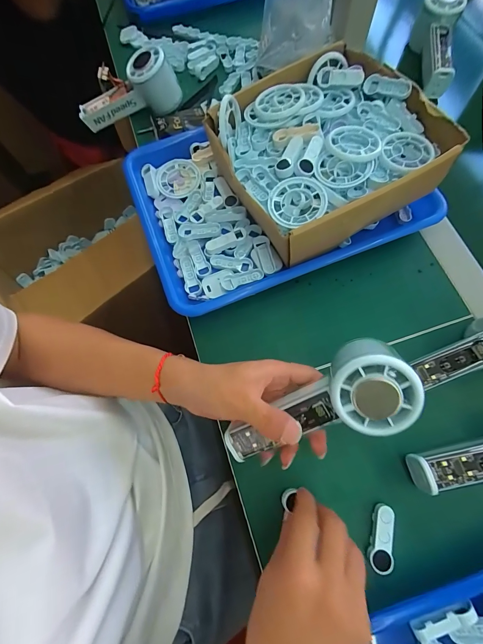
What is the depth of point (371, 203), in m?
0.30
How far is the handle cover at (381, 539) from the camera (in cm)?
26.0
